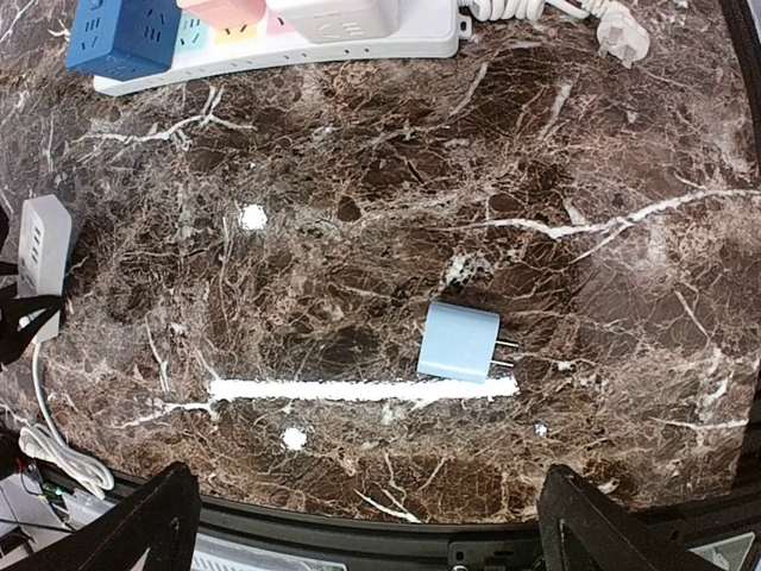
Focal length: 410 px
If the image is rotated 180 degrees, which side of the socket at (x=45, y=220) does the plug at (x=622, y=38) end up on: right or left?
left
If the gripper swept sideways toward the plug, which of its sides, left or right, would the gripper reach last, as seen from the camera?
right
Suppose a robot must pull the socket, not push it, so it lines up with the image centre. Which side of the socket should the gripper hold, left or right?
right
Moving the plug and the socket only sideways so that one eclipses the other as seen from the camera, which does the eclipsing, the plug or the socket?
the plug
